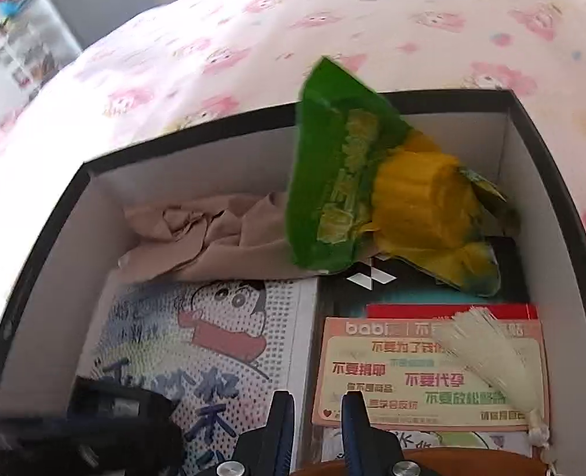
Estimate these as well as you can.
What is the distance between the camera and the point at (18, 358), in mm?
168 millimetres
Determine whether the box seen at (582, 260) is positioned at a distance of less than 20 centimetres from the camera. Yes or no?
yes
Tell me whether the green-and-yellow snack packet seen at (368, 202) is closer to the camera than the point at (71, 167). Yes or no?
yes
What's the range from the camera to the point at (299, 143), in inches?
6.6 inches
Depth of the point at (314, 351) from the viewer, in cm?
16.7 centimetres
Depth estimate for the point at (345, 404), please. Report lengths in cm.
10.4 centimetres
